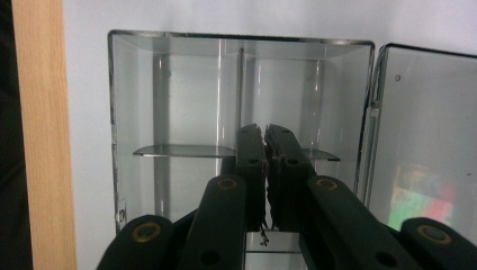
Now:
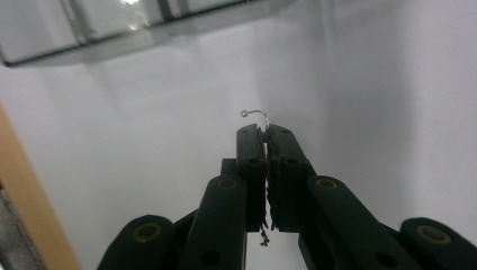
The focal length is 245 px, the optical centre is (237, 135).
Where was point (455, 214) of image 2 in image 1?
out of view
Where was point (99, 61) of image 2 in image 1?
out of view
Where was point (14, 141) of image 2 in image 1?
out of view
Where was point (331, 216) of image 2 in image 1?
on the gripper
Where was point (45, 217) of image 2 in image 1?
out of view
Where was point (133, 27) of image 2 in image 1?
out of view
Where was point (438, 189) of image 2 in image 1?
out of view
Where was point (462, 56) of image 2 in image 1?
out of view
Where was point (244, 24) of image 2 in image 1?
out of view
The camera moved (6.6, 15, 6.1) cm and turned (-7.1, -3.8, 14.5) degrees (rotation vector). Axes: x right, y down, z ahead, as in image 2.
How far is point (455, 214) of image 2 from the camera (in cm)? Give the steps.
Match in image 1: out of view, so can't triangulate
Depth by eye ≈ 16.6 cm
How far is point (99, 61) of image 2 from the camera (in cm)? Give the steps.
Match in image 1: out of view, so can't triangulate
Depth by eye ≈ 13.5 cm
